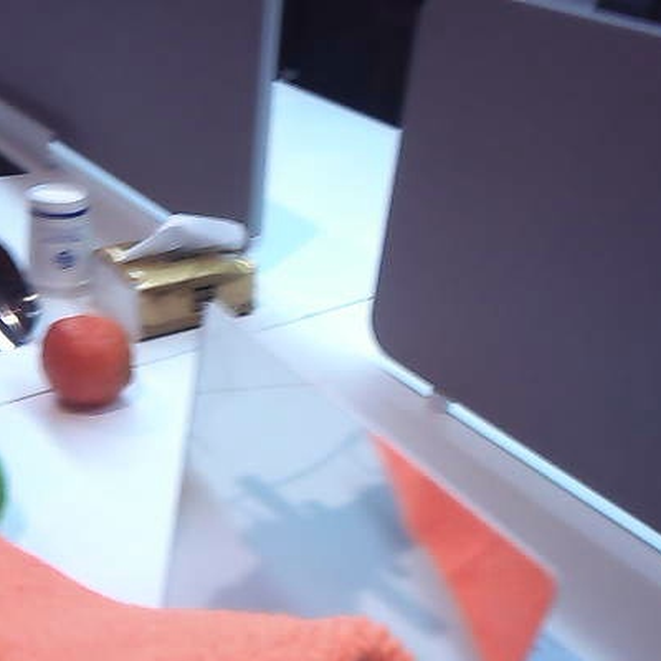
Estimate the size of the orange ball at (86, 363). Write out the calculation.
True size ~ 7.5 cm
Edge pixels: (86, 314), (86, 407)
Size in the image = 407 - 314 = 93 px
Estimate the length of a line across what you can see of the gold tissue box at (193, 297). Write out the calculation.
True size ~ 15.9 cm
Edge pixels: (94, 286), (253, 305)
Size in the image = sqrt((253 - 94)**2 + (305 - 286)**2) = 160 px
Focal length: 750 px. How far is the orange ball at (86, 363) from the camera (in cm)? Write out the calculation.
Distance = focal length * true size / size in the image = 750 * 7.5 / 93 = 60.5 cm
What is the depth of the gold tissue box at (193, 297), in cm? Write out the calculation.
Distance = focal length * true size / size in the image = 750 * 15.9 / 160 = 74.5 cm
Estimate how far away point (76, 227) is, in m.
0.761
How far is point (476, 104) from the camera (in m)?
0.573
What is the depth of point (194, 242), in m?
0.756
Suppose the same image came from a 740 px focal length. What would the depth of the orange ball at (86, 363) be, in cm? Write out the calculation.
Distance = focal length * true size / size in the image = 740 * 7.5 / 93 = 59.7 cm
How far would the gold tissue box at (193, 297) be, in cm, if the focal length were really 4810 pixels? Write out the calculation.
Distance = focal length * true size / size in the image = 4810 * 15.9 / 160 = 478.0 cm
